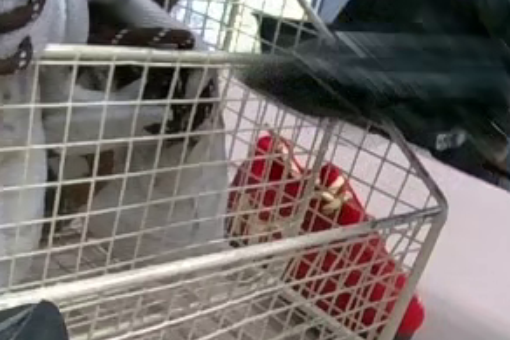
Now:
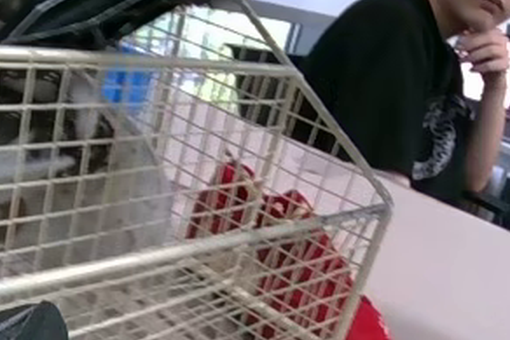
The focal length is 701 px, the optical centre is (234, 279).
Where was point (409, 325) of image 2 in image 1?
[439, 291]
